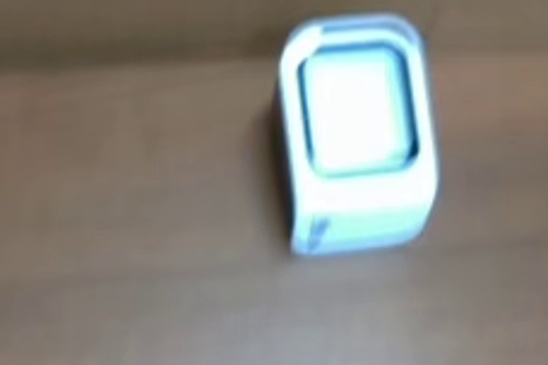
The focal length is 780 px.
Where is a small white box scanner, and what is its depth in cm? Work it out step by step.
Location: (352, 87)
Edge pixels: (348, 18), (368, 248)
Size in the image = √((368 - 348)² + (248 - 18)²) = 231 px
True size ≈ 14.6 cm
Depth = focal length · true size / size in the image = 780 · 14.6 / 231 = 49.3 cm
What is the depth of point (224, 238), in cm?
53.2
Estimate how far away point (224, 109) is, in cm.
57.1
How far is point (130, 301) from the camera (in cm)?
51.2
